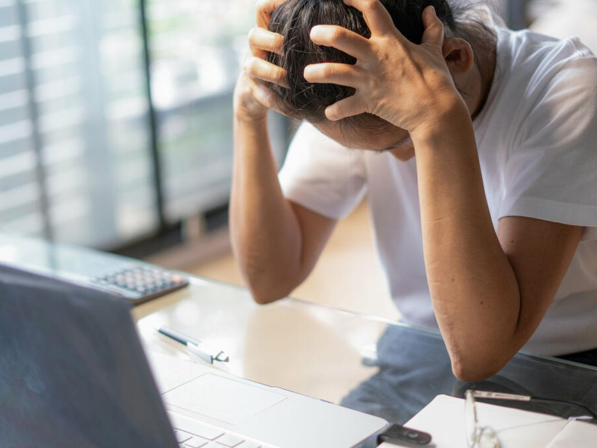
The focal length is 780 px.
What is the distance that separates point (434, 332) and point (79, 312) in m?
0.50

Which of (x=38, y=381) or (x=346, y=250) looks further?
(x=346, y=250)

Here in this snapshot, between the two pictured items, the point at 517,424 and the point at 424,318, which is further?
the point at 424,318

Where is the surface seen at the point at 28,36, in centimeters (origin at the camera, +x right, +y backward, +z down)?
(-75, -216, -52)

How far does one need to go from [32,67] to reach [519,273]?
1.75 m

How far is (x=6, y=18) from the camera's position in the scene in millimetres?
2114

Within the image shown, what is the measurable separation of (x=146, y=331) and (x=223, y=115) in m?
2.04

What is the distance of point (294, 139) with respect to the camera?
1.19 m

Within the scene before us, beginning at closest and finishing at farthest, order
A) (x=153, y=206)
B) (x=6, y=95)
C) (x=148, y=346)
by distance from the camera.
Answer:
(x=148, y=346) → (x=6, y=95) → (x=153, y=206)

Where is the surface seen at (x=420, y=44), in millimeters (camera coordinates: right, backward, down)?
(123, -793, -181)

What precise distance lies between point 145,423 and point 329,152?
66cm

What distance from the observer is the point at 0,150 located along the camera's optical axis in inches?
86.2

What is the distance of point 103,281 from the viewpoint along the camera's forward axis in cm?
108

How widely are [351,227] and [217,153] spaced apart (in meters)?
0.61

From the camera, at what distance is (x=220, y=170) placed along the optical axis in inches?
116

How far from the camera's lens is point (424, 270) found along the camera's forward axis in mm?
1099

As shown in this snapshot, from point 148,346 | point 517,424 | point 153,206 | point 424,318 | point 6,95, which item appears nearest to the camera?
point 517,424

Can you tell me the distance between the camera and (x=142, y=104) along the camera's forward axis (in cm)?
255

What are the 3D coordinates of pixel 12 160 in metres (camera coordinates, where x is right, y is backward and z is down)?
(-0.82, -2.22, -0.18)

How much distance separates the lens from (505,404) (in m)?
0.75

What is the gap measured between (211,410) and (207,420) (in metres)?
0.02

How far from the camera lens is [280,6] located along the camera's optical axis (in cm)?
83

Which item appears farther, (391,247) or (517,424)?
(391,247)
